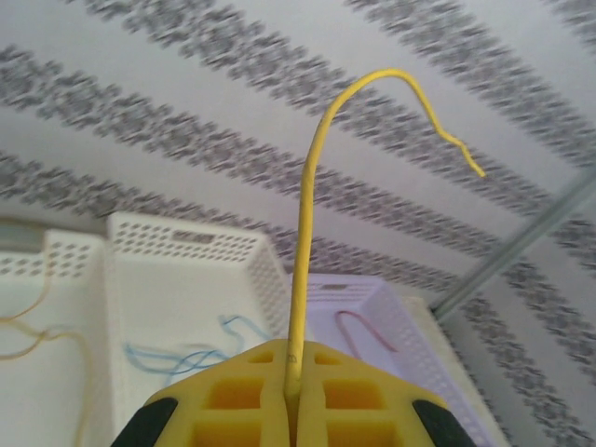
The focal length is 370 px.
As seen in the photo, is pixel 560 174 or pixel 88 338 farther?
pixel 560 174

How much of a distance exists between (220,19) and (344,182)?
30.4cm

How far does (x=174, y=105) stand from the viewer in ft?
1.469

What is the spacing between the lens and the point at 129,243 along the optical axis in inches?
20.51

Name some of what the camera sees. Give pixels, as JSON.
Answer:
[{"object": "blue cable", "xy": [187, 358]}, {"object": "yellow cable", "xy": [303, 234]}, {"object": "yellow strand", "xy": [83, 346]}]

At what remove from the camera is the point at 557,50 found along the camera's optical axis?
531mm

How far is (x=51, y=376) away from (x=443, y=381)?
56.5 centimetres

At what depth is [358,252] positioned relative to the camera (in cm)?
73.7

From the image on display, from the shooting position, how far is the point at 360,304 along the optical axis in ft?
2.445

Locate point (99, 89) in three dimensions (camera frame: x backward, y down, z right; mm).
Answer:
(-413, -156, -219)

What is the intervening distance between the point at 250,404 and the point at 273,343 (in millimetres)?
18

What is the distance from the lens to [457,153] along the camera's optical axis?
24.41 inches

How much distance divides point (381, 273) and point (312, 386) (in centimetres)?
76.6

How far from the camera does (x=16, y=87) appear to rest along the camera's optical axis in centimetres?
39.0

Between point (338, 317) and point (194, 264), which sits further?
point (338, 317)

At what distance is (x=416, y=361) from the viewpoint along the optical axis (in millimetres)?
650

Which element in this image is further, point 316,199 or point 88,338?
point 316,199

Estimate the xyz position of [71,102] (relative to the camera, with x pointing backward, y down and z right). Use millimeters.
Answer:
(-415, -142, -252)
